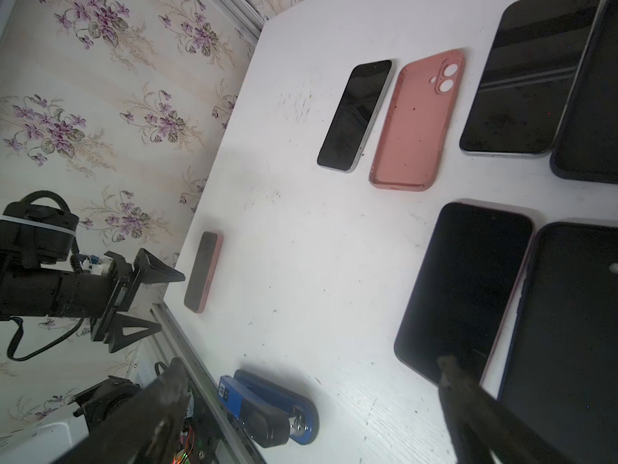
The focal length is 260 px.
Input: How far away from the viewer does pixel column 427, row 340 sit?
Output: 22.9 cm.
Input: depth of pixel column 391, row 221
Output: 28.9 cm.
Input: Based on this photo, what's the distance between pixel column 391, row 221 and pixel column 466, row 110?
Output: 12.9 cm.
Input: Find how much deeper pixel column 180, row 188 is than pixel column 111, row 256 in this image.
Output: 23.0 cm.
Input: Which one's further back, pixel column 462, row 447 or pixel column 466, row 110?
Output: Pixel column 466, row 110.
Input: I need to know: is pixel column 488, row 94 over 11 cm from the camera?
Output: Yes.
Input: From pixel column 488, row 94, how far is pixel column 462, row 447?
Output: 27.8 cm.
